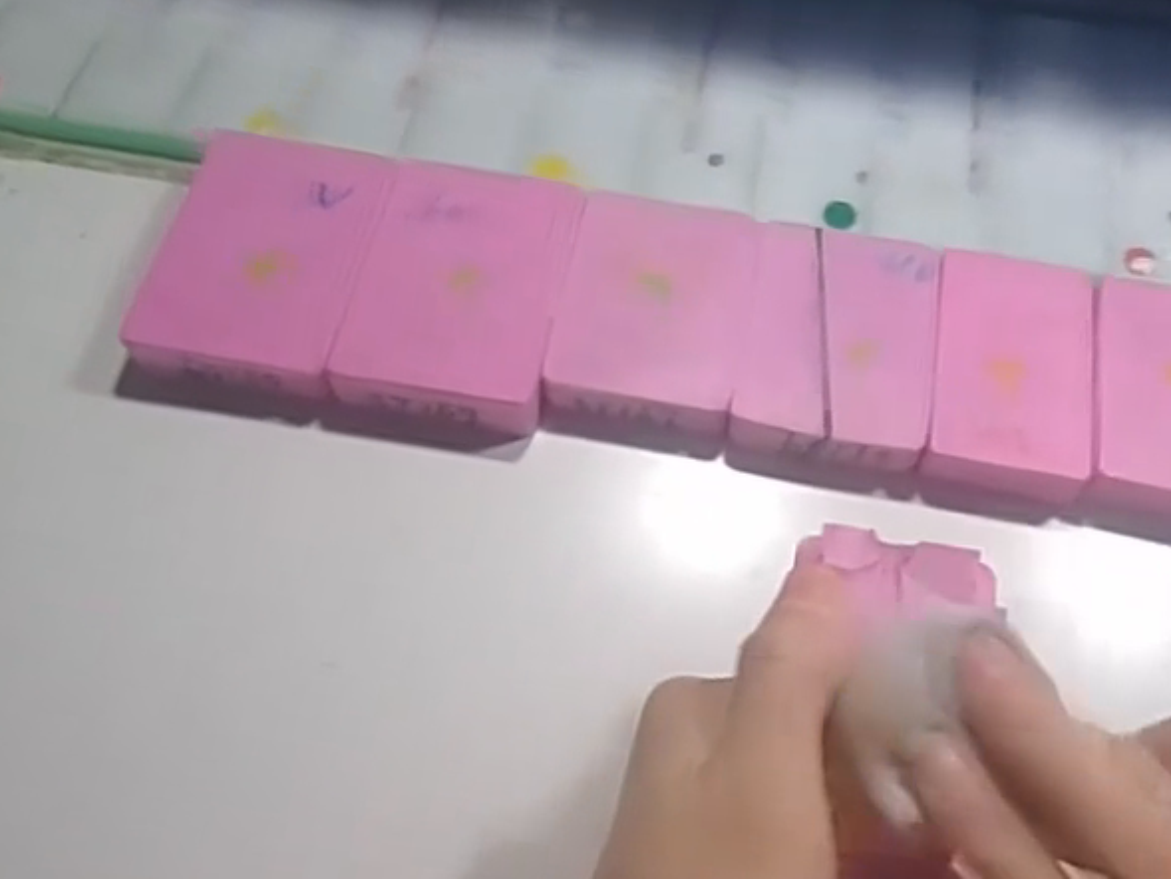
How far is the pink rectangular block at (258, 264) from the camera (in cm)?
33.5
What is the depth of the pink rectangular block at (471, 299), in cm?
33.2
